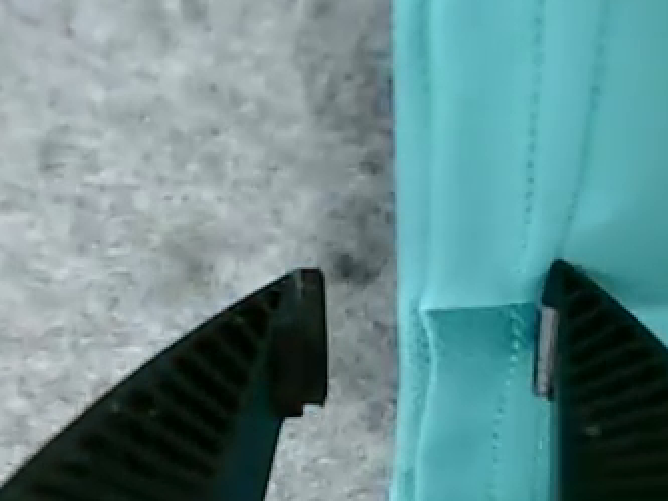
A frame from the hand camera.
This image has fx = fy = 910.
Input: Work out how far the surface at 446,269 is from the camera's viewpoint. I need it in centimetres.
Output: Looks like 12.6 cm.
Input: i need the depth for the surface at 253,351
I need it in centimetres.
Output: Roughly 11.6 cm.
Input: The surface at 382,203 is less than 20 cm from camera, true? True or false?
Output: true
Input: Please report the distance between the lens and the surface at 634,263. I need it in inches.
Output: The surface at 634,263 sits about 5.0 in away.
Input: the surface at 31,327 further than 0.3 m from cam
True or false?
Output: false
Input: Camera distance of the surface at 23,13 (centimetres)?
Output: The surface at 23,13 sits about 10.7 cm away.
